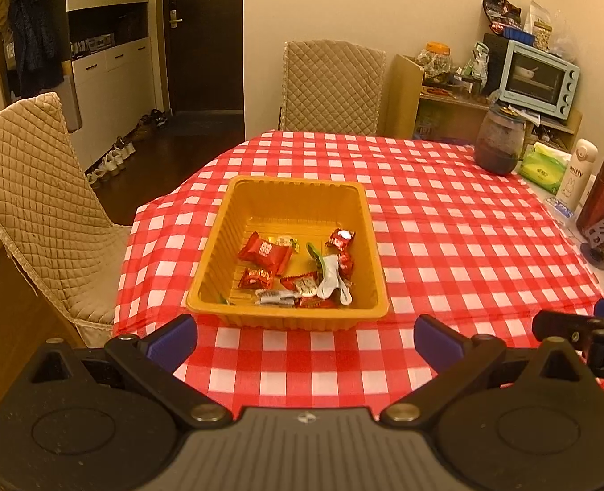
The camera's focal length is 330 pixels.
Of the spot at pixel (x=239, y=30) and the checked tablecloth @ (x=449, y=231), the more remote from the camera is the spot at pixel (x=239, y=30).
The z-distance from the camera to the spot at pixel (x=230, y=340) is 37.3 cm.
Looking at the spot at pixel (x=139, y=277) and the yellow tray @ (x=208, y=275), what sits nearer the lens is the yellow tray @ (x=208, y=275).
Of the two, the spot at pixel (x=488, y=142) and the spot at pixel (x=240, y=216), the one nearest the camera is the spot at pixel (x=240, y=216).
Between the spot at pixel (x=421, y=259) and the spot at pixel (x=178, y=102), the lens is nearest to the spot at pixel (x=421, y=259).
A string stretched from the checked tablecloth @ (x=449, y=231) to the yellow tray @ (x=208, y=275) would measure 41.5 cm.
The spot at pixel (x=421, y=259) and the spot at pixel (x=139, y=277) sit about 44.1 cm from each other.
